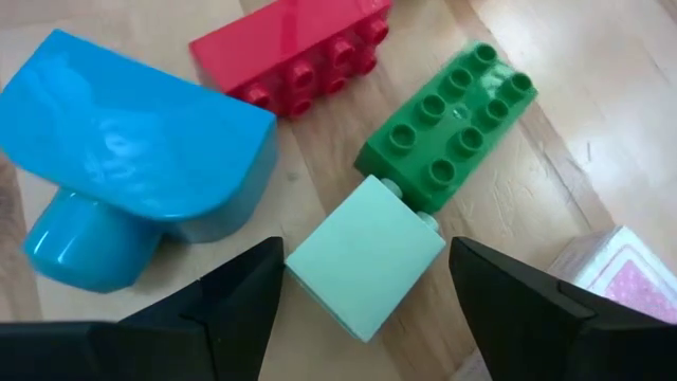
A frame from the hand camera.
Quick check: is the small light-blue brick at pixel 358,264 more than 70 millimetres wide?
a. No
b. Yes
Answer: a
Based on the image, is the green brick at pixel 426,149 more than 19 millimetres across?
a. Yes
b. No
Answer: a
